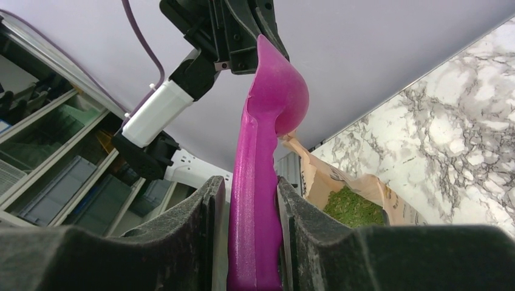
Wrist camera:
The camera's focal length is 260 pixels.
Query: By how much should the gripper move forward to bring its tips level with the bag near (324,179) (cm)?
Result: 9.0 centimetres
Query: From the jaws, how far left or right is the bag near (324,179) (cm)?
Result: 8.3 centimetres right
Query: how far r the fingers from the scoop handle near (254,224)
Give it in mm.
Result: 41 millimetres
